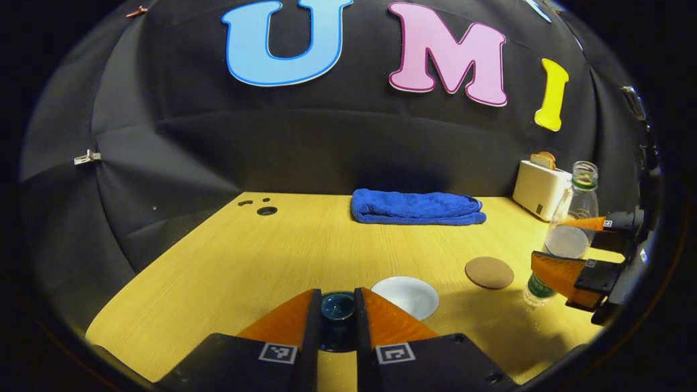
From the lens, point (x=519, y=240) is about 377 millimeters away.
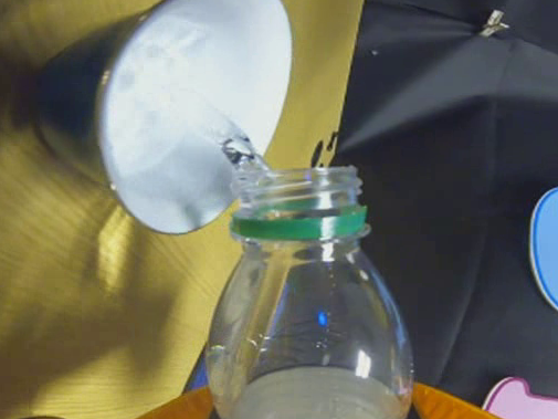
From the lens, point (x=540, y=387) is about 234 millimeters away.
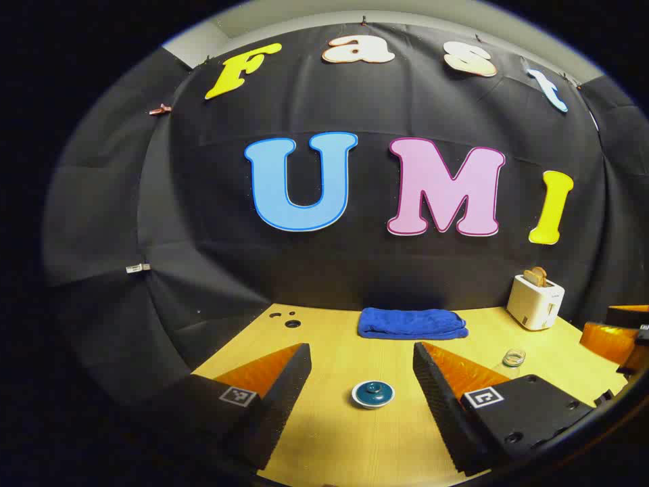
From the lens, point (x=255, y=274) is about 781 millimeters away.
